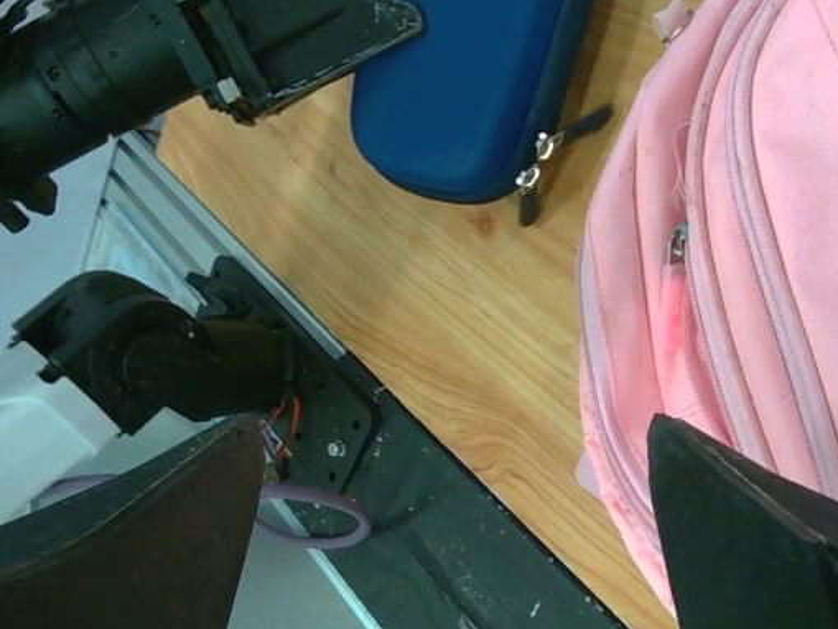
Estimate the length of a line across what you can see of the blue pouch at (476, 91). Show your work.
Actual size ≈ 10.1 cm
Endpoints: (354, 91), (565, 91)
Size in pixels = 565 − 354 = 211 px
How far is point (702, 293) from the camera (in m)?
0.23
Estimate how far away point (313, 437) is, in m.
0.45
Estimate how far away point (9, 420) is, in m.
0.34
